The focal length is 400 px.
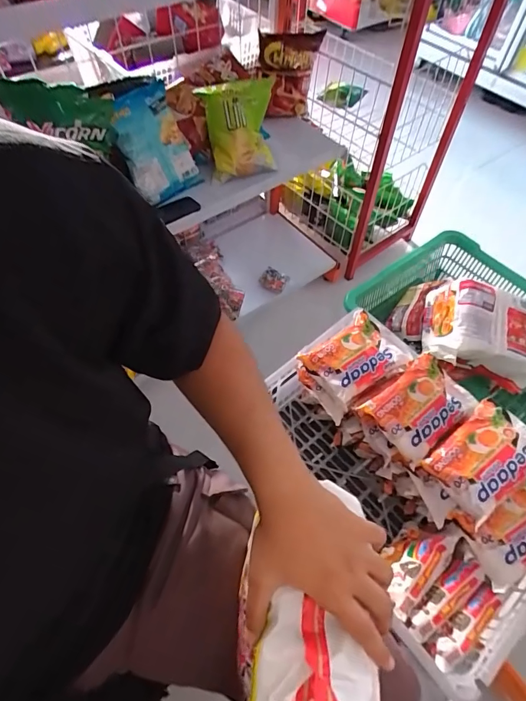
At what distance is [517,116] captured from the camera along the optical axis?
2.025m

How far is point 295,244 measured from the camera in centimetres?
150.0

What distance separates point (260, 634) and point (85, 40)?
4.307ft

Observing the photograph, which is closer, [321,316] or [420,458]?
[420,458]

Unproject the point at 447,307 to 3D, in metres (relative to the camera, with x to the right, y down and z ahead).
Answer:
(0.326, -0.075, 0.714)

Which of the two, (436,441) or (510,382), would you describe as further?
(510,382)

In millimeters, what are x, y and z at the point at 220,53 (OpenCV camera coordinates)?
(-107, -745, 1014)

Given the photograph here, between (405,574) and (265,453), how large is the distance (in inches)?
13.17

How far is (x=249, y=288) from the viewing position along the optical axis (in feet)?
5.245

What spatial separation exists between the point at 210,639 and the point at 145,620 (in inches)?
2.67

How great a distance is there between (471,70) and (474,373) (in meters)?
0.899

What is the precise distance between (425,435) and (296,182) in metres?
1.156

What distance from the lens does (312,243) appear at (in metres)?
1.469

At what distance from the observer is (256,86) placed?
0.907 meters

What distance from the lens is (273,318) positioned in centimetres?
153.1

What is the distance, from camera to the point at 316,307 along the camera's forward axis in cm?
143.6

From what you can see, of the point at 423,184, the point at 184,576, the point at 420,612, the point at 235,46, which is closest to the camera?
the point at 184,576

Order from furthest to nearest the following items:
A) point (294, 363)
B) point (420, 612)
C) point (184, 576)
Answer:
point (294, 363) → point (420, 612) → point (184, 576)

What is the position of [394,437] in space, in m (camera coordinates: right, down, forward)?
(0.184, 0.123, 0.568)

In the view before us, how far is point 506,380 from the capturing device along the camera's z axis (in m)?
0.732

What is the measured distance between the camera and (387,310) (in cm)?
88.7

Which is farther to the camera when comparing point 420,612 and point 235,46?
point 235,46

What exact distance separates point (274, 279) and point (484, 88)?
180.1cm
